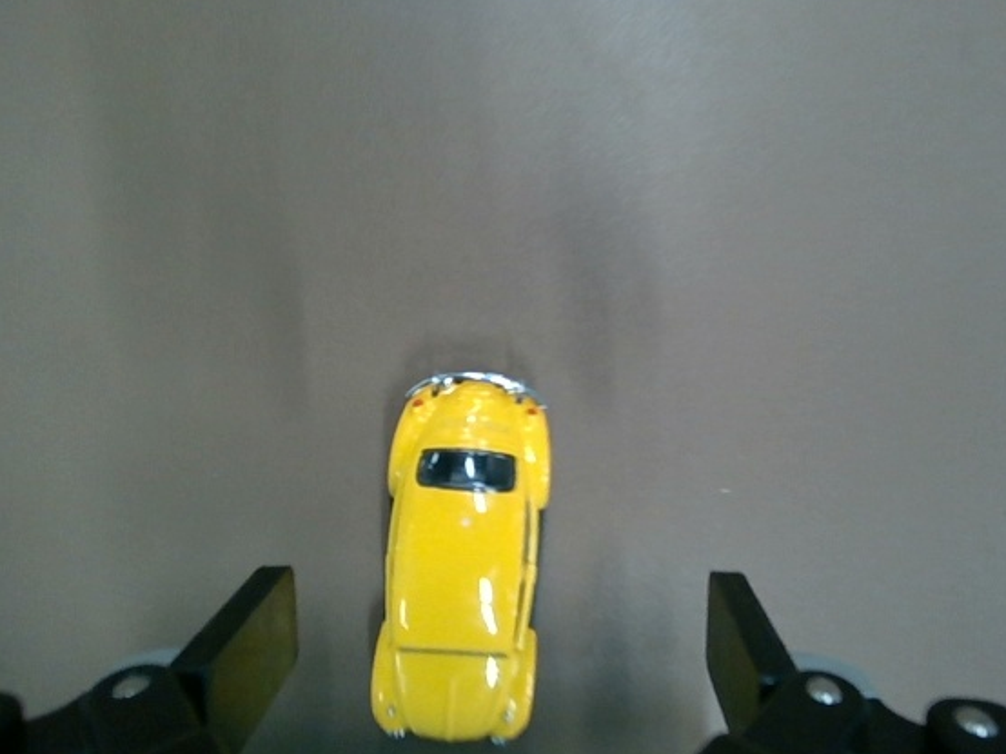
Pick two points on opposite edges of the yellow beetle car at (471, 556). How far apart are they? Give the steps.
Real size ≈ 3.9 cm
Edge pixels: (387, 550), (536, 562)
Size in the image = √((536 - 387)² + (562 - 550)²) = 149 px
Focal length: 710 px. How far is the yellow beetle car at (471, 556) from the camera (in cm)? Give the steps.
Depth = focal length · real size / size in the image = 710 · 3.9 / 149 = 18.6 cm
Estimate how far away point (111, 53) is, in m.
0.20
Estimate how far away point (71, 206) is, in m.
0.20
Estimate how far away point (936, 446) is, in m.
0.23
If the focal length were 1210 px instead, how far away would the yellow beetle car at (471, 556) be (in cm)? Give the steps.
Depth = focal length · real size / size in the image = 1210 · 3.9 / 149 = 31.7 cm
